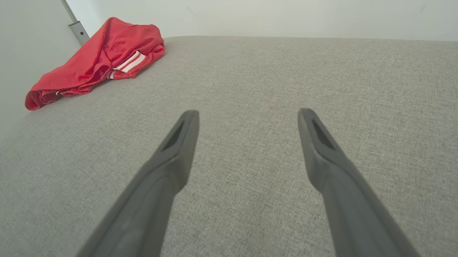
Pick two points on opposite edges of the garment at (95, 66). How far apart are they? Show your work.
Real span: about 24.3 cm
Edges: (40, 108), (152, 25)
Apparent span = sqrt((152 - 40)^2 + (108 - 25)^2) = 139 px
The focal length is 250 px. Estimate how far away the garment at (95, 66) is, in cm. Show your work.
Distance = focal length * real span / apparent span = 250 * 24.3 / 139 = 43.7 cm
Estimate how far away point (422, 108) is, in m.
0.206
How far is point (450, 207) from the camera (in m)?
0.140
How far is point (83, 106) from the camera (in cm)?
36.1
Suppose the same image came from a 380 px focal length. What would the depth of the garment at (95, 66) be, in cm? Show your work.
Distance = focal length * real span / apparent span = 380 * 24.3 / 139 = 66.4 cm
